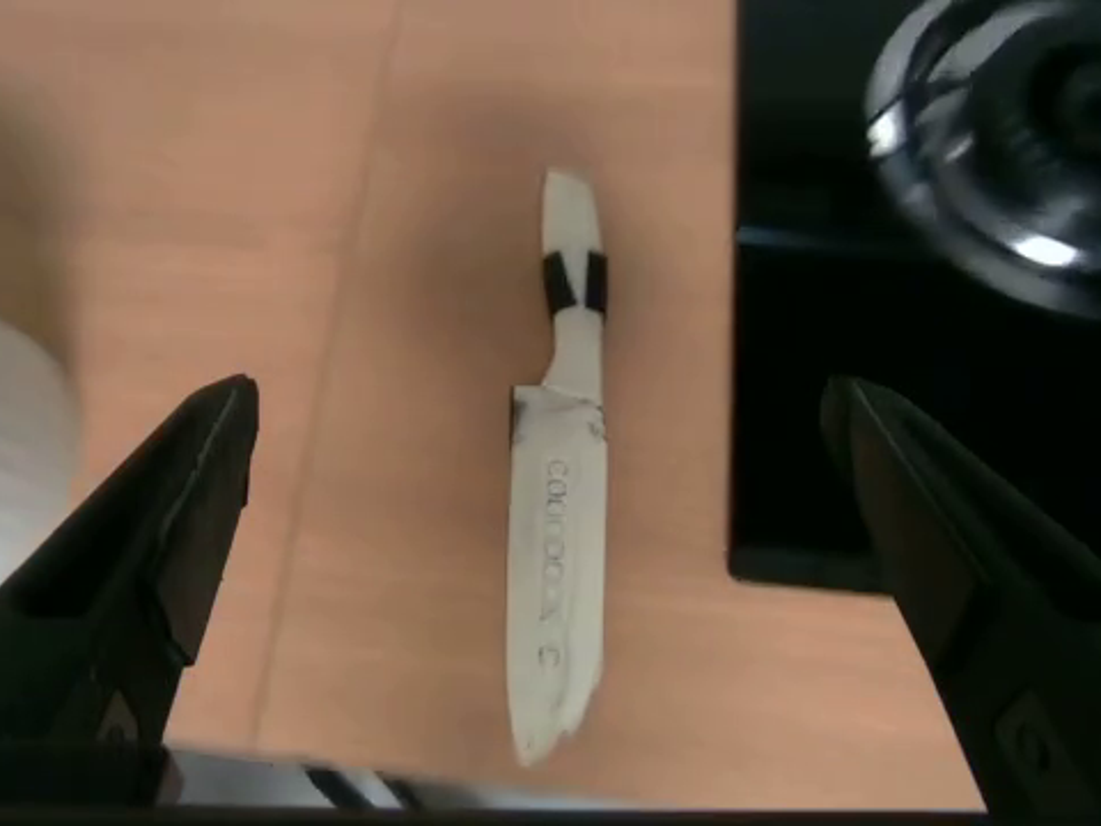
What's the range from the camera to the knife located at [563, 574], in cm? 32.6 centimeters from the camera.
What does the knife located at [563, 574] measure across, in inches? Around 1.7 inches, I'd say.
